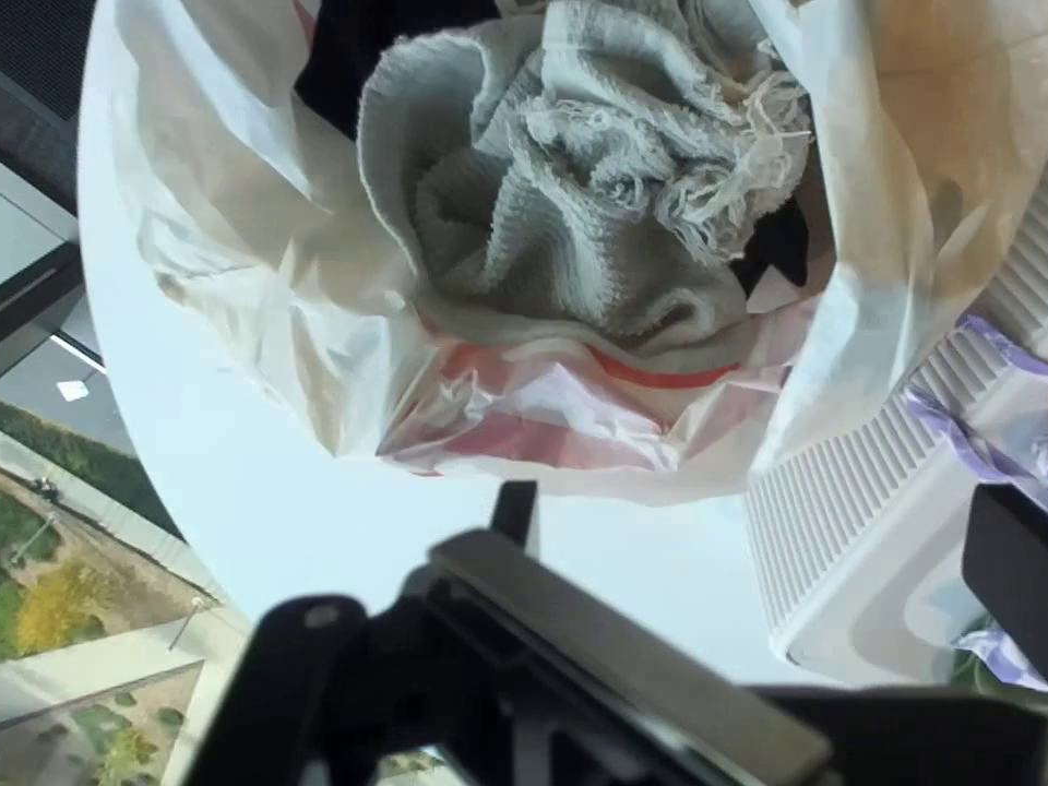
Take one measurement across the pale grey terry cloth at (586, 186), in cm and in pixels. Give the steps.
True size ≈ 15.4 cm
Endpoints: (366, 186), (795, 186)
Size in pixels = 795 - 366 = 429 px
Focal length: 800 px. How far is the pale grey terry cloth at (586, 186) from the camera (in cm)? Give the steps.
Distance = focal length × true size / size in pixels = 800 × 15.4 / 429 = 28.7 cm
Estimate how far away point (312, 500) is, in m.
0.561
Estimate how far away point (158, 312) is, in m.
0.478
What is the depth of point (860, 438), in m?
0.377
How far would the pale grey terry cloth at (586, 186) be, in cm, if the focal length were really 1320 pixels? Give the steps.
Distance = focal length × true size / size in pixels = 1320 × 15.4 / 429 = 47.4 cm
